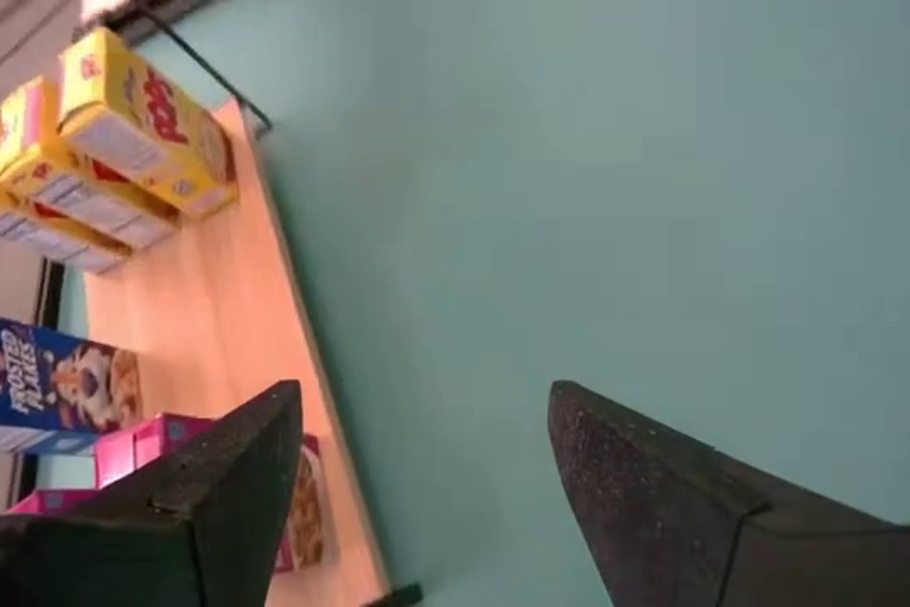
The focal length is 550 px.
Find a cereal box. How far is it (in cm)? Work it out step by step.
Location: (32, 388)
Edge pixels: (30, 452), (38, 327)
Size in the image = √((38 − 30)² + (452 − 327)²) = 125 px
Physical size ≈ 8.0 cm
Depth = focal length × physical size / size in the image = 550 × 8.0 / 125 = 35.2 cm
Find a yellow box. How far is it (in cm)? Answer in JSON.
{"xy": [133, 123], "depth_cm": 33.9}
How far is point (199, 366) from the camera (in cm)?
39.0
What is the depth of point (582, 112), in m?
0.357
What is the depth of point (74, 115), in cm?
32.9
